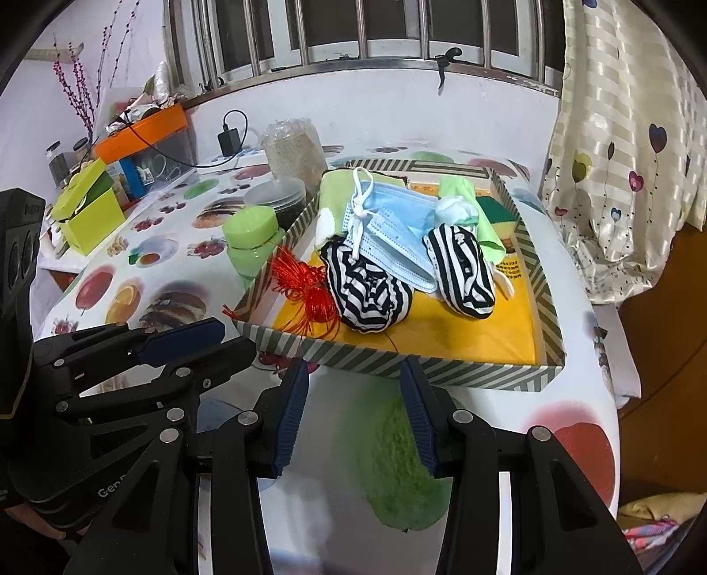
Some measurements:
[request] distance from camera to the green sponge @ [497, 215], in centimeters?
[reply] Depth: 25.2 cm.
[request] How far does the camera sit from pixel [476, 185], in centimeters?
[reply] Estimated at 35.5 cm.
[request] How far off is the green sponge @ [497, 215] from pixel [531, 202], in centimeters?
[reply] ~15.0 cm
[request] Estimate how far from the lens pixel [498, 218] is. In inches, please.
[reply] That's 9.8 in.
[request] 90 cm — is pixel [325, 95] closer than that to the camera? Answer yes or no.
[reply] Yes.
